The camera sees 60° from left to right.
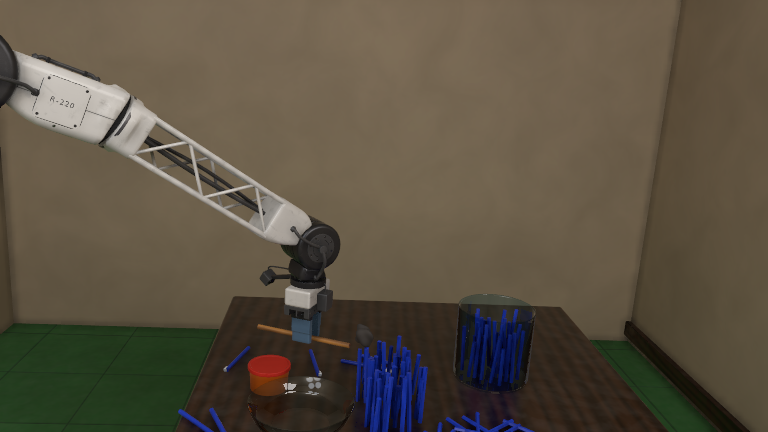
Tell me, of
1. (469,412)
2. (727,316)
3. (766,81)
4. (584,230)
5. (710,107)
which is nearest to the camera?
(469,412)

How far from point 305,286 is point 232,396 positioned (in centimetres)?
38.6

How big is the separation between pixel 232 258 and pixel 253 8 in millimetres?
1272

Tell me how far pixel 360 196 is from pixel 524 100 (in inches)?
38.45

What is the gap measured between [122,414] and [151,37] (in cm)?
174.7

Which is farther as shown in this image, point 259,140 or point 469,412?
point 259,140

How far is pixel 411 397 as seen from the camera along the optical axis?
4.896ft

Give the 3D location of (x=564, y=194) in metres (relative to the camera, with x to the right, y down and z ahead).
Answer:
(0.961, -0.114, 3.549)

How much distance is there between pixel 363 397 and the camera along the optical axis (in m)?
1.491

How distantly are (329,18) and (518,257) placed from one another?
1.593 m

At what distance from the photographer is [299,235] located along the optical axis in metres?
1.208

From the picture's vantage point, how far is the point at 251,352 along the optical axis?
1694 millimetres

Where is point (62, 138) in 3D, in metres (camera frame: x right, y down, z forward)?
(-1.596, -0.385, 3.308)

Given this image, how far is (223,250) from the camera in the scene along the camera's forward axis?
11.481 feet

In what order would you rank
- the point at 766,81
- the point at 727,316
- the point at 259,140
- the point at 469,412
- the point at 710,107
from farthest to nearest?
the point at 259,140 → the point at 710,107 → the point at 727,316 → the point at 766,81 → the point at 469,412

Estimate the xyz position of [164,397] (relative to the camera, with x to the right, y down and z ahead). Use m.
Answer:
(-0.948, 0.784, 2.879)

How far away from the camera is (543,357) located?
1.770 m

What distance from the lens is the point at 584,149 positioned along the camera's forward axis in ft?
11.475

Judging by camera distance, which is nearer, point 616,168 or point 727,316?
point 727,316

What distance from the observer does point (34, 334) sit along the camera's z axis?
340.2cm

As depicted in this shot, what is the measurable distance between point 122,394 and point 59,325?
0.891 meters

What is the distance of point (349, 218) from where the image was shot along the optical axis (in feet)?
11.493

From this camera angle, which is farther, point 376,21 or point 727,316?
point 376,21
